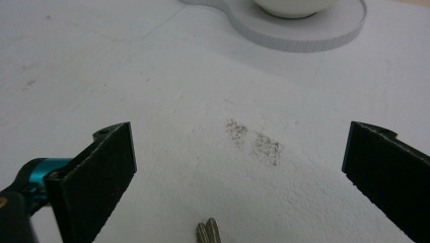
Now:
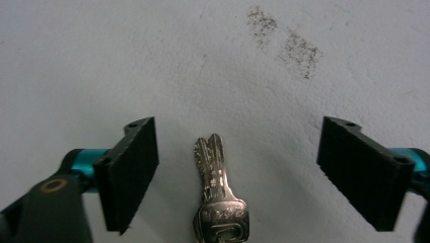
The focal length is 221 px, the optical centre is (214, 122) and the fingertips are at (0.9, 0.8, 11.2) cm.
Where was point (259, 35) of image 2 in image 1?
[235, 139]
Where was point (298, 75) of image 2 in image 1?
[268, 163]
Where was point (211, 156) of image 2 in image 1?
[209, 237]
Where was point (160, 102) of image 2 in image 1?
[167, 198]
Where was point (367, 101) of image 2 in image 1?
[323, 176]
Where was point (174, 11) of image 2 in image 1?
[174, 129]
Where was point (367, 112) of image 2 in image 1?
[325, 185]
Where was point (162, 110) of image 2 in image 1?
[168, 204]
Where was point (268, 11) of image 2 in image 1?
[239, 121]
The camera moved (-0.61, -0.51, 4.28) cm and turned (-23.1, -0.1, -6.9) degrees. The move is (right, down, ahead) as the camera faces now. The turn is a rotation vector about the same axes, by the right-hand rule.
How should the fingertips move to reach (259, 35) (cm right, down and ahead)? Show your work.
In image 1: (235, 139)
Lens distortion: small
Corrected for the turn = (235, 139) rotated by (23.1, 0.1, 6.9) degrees = (240, 50)
Parallax in x = 240 - 259 = -19 px
Pixels from centre = 240 - 214 = 26 px
Depth = (focal length × move right - pixels from centre × move ahead) / parallax = (221 × (-0.61) - 26 × 4.28) / (-19) = (-134.81 - 111.28) / (-19) = -246.09 / (-19) = 13.0 cm
Right of the camera = (x - centre x) × depth / focal length = (259 - 214) × 13.0 / 221 = 2.6 cm
Down from the camera = (y - centre y) × depth / focal length = (35 - 122) × 13.0 / 221 = -5.1 cm
From the fingertips = (right, down, depth) - fingertips = (2.6, -5.1, 13.0) - (0.9, 0.8, 11.2) = (1.7, -5.9, 1.8) cm
Between the fingers? no
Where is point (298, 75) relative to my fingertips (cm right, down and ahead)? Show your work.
In image 1: (268, 163)
Lens distortion: small
Corrected for the turn = (268, 163) rotated by (23.1, 0.1, 6.9) degrees = (269, 79)
Parallax in x = 269 - 298 = -29 px
Pixels from centre = 269 - 214 = 55 px
Depth = (focal length × move right - pixels from centre × move ahead) / parallax = (221 × (-0.61) - 55 × 4.28) / (-29) = (-134.81 - 235.4) / (-29) = -370.21 / (-29) = 12.8 cm
Right of the camera = (x - centre x) × depth / focal length = (298 - 214) × 12.8 / 221 = 4.9 cm
Down from the camera = (y - centre y) × depth / focal length = (75 - 122) × 12.8 / 221 = -2.7 cm
From the fingertips = (right, down, depth) - fingertips = (4.9, -2.7, 12.8) - (0.9, 0.8, 11.2) = (4.0, -3.5, 1.6) cm
Between the fingers? no
